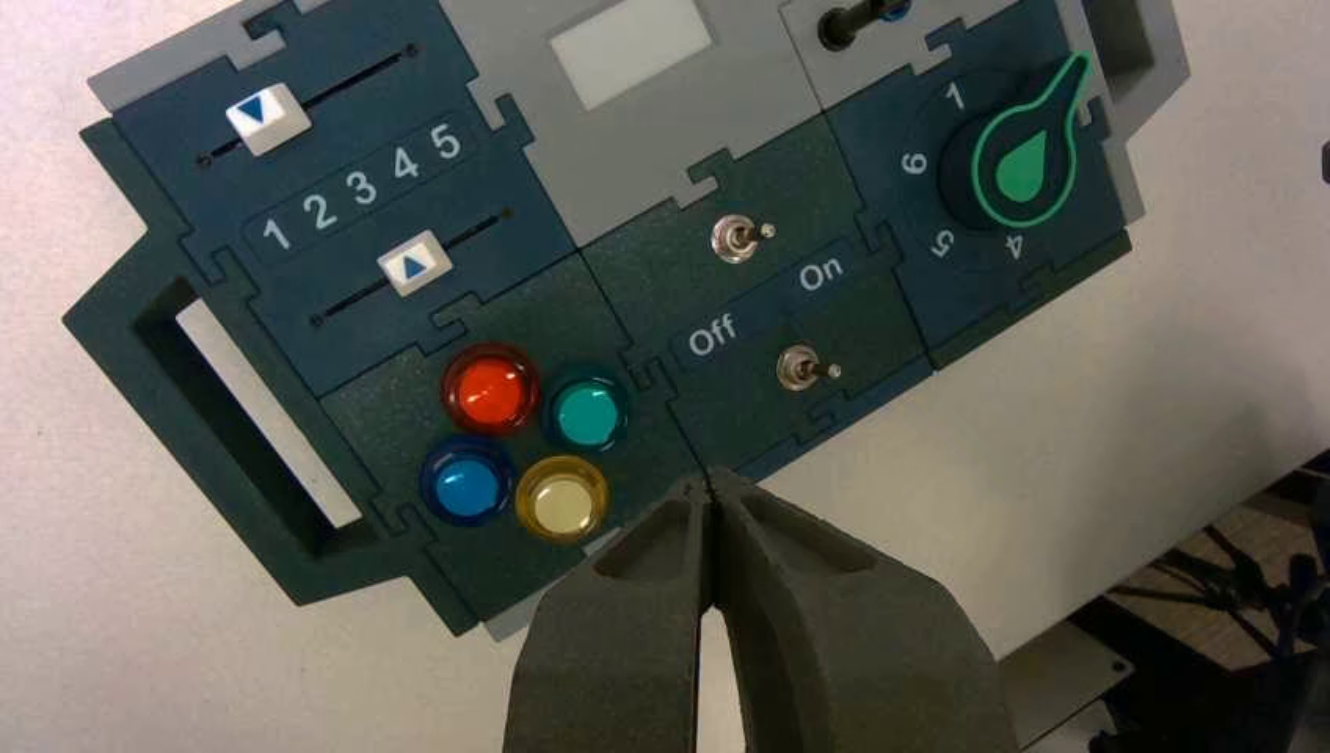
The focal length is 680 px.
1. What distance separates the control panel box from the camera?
227mm.
